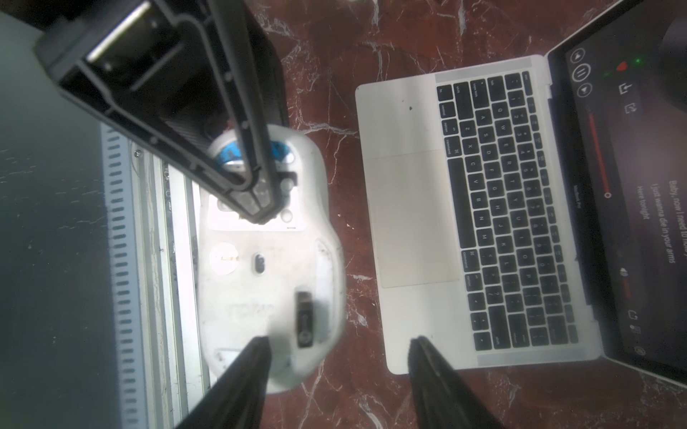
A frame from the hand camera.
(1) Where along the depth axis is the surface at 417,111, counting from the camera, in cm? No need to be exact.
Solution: around 28 cm
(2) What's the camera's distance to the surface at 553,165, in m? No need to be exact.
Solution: around 0.26 m
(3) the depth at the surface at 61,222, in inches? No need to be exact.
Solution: around 12 in
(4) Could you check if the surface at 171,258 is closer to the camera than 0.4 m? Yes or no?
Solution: yes
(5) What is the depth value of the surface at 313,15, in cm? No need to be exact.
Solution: around 31 cm
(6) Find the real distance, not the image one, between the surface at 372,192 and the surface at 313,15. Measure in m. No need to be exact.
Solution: around 0.23 m
